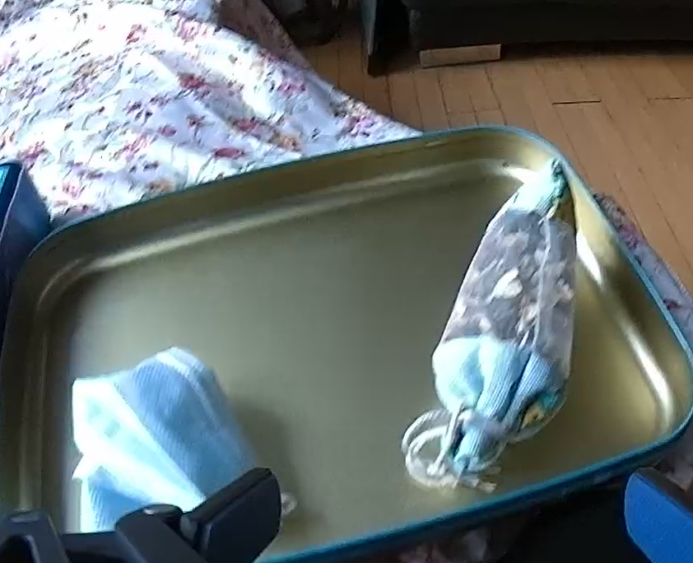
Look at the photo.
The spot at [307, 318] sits 30.4 cm from the camera.
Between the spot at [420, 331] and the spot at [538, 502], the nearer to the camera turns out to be the spot at [538, 502].
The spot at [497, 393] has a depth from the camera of 22.3 cm.
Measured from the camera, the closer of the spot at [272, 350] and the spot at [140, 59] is the spot at [272, 350].
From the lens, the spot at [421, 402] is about 26.6 cm away.
